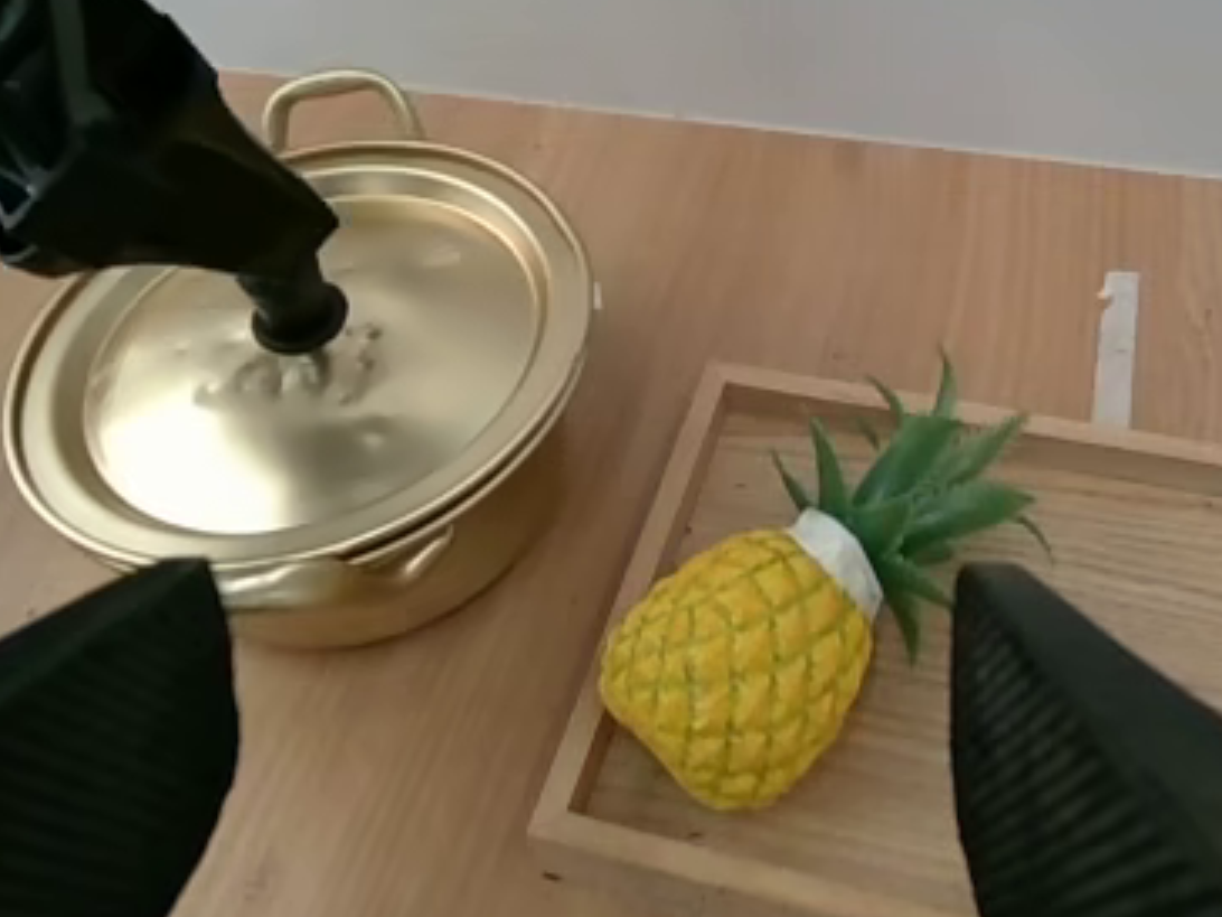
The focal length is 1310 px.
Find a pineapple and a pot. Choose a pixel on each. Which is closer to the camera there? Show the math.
Pineapple: at (740, 660), depth ≈ 31.0 cm
Pot: at (360, 482), depth ≈ 34.3 cm
Compare the depths: 31.0 < 34.3
Closer to the camera: pineapple
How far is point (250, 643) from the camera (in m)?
0.40
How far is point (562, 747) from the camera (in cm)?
33.9
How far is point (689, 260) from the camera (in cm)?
50.0
